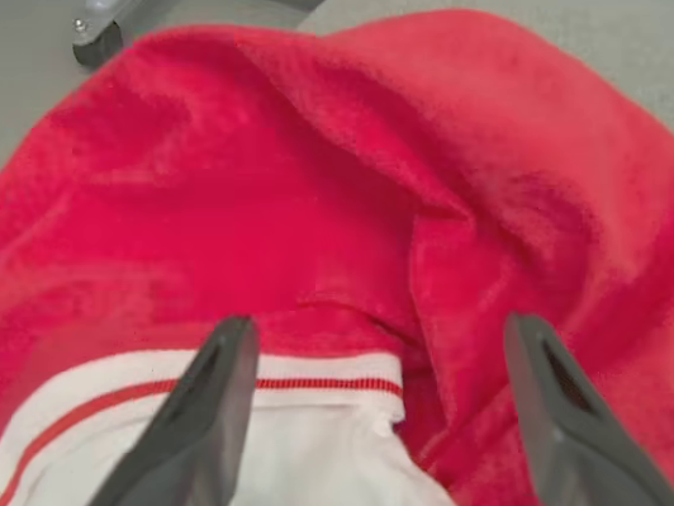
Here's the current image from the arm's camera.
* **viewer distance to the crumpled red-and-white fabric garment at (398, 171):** 12.9 centimetres
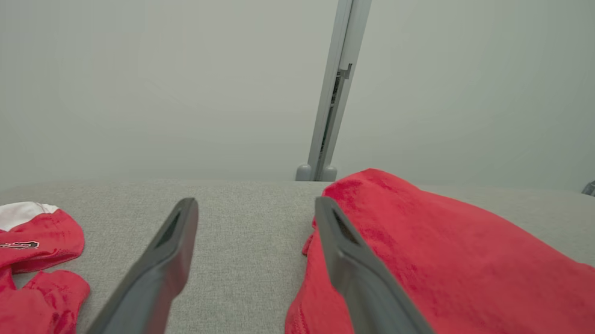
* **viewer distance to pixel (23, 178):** 64.3 centimetres
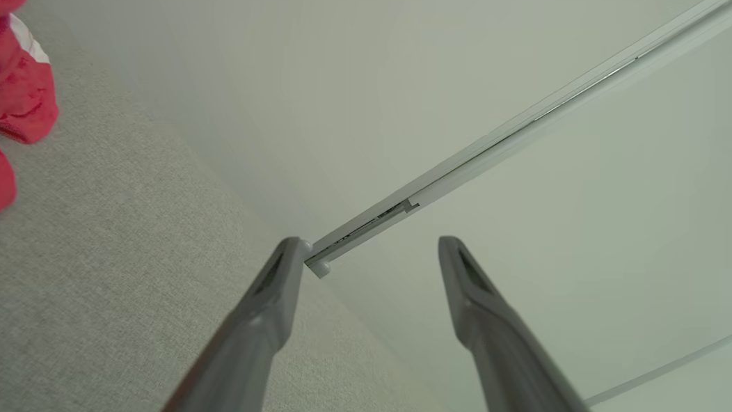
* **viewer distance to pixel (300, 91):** 65.2 centimetres
